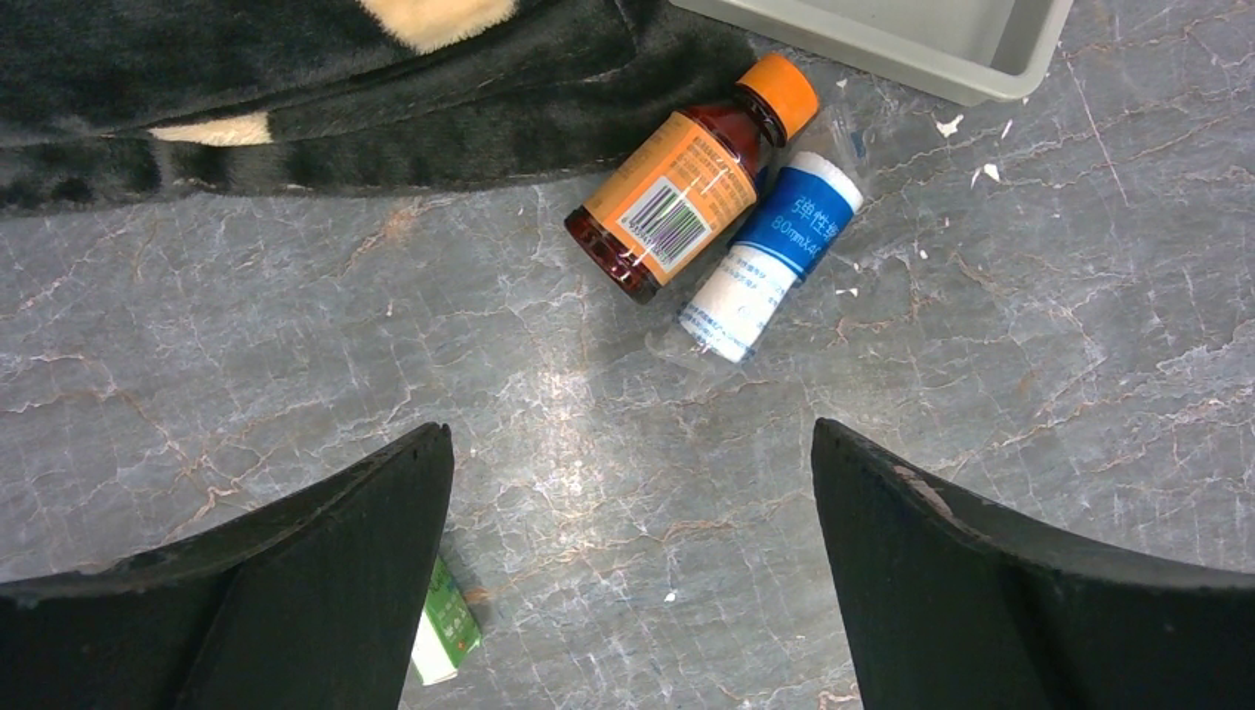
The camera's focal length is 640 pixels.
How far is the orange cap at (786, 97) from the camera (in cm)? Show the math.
Actual size ~ 2.7 cm
Edge pixels: (757, 64), (807, 120)
Size in pixels = sqrt((807 - 757)**2 + (120 - 64)**2) = 75 px
Distance from the camera = focal length * actual size / size in pixels = 640 * 2.7 / 75 = 23.0 cm
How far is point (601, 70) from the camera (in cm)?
25.1
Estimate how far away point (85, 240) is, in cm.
28.5
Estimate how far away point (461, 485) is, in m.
0.281
